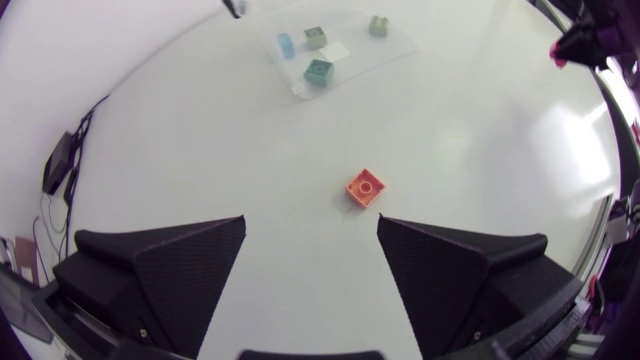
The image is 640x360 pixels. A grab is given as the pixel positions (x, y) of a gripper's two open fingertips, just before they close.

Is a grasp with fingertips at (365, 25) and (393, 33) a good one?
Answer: Yes

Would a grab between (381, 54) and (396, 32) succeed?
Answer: No

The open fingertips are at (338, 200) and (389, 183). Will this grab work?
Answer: Yes

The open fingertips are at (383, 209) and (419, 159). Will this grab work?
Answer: No

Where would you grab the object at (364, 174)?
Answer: [[347, 208], [380, 173]]

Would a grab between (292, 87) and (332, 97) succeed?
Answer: No

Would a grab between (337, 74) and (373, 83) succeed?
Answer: No

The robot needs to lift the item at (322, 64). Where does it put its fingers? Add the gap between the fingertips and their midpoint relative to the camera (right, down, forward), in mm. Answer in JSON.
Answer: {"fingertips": [[301, 73], [340, 83]], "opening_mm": 61, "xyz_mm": [14, -121, 309]}

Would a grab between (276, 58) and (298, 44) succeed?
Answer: Yes

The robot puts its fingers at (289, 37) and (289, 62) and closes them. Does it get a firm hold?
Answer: Yes

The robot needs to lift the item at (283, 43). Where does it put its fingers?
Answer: [[275, 54], [299, 46]]

